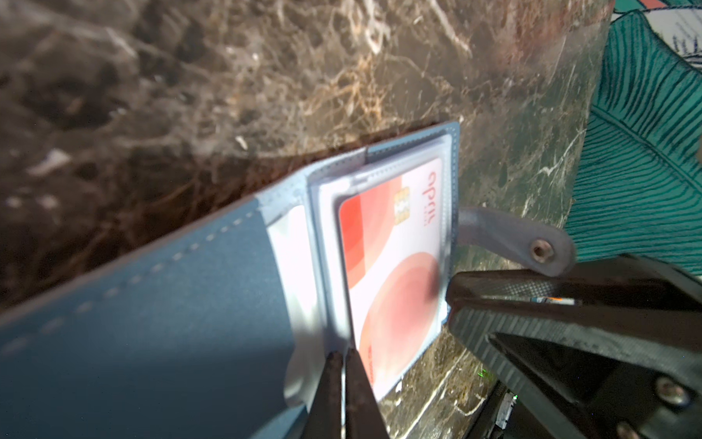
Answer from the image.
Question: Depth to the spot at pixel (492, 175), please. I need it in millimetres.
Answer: 172 mm.

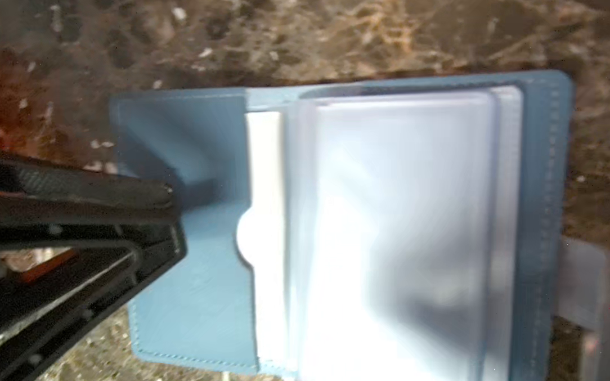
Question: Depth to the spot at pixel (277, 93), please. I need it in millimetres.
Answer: 135 mm.

